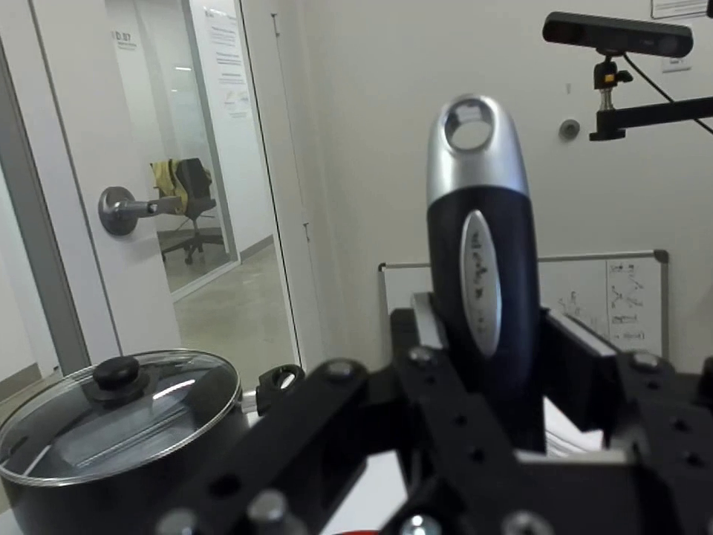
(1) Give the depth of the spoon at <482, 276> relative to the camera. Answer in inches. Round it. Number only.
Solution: 6
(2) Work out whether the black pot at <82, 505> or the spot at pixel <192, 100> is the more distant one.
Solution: spot at pixel <192, 100>
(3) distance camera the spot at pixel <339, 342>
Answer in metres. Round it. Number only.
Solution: 2.18
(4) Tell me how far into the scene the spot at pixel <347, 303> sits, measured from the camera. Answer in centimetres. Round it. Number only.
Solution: 214
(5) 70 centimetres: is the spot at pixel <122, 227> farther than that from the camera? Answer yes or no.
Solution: yes
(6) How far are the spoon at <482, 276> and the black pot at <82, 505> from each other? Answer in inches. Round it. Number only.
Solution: 19
